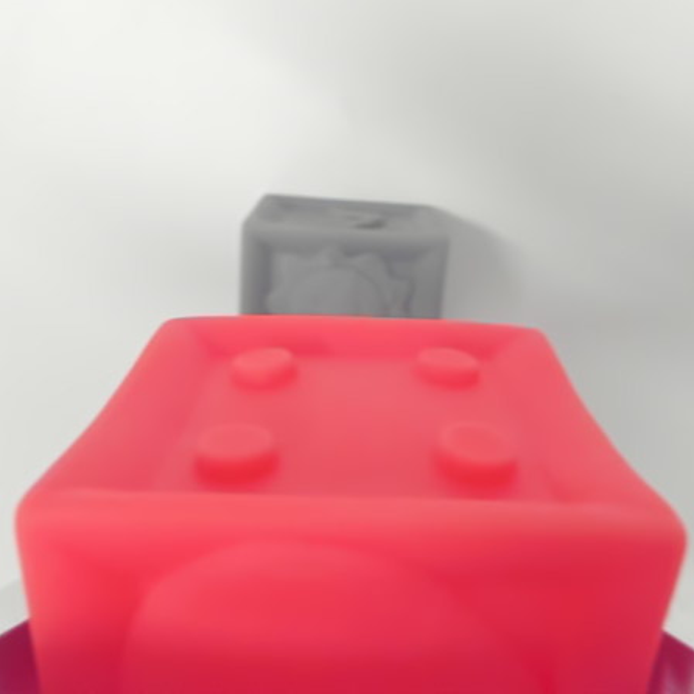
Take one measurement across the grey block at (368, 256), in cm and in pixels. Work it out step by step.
Actual size ~ 5.4 cm
Edge pixels: (244, 253), (446, 258)
Size in pixels = sqrt((446 - 244)**2 + (258 - 253)**2) = 202 px
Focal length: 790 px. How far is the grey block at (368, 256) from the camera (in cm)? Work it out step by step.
Depth = focal length * actual size / size in pixels = 790 * 5.4 / 202 = 21.1 cm
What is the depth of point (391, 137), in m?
0.253
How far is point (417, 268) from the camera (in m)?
0.212
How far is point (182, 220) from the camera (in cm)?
26.1
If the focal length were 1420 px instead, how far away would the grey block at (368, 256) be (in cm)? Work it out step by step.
Depth = focal length * actual size / size in pixels = 1420 * 5.4 / 202 = 38.0 cm
